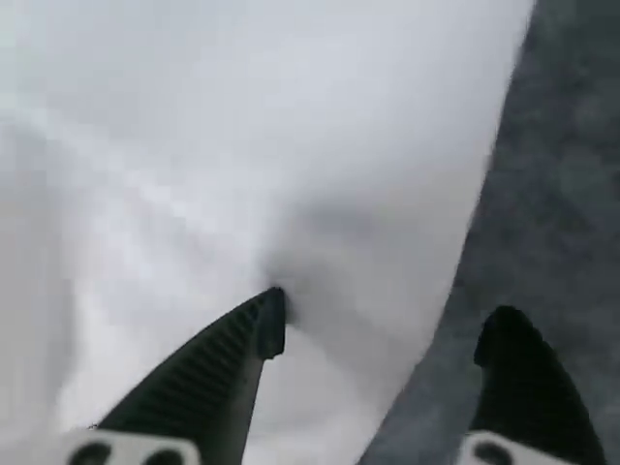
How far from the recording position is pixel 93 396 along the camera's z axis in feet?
0.462

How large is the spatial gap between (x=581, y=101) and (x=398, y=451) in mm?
121

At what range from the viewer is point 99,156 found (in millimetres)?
114

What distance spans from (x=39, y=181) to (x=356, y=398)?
0.112 metres

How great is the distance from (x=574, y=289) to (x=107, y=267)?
0.135m

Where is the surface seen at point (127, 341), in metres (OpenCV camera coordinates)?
(-0.058, 0.033, 0.134)

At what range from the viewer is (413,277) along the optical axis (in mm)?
126

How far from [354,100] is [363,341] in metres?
0.071

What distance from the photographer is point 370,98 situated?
0.356 feet

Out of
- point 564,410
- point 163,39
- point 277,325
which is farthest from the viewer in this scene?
point 277,325

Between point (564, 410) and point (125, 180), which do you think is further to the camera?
point (125, 180)

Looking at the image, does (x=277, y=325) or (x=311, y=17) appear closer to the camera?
(x=311, y=17)

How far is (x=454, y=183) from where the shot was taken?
0.116 metres

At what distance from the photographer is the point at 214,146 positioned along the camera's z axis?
113 millimetres

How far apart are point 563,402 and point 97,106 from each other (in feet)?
0.405

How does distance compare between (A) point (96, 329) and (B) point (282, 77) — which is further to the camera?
(A) point (96, 329)

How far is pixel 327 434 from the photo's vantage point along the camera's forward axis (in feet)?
0.481

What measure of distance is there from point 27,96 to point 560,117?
0.133 m

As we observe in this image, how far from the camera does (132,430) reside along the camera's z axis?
0.078m

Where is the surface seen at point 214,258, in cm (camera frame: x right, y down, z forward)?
(-3.0, 0.7, 12.4)

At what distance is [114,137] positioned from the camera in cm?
11.2

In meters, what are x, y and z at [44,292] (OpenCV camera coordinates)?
(-0.080, 0.017, 0.127)

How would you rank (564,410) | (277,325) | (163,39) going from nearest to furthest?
1. (564,410)
2. (163,39)
3. (277,325)
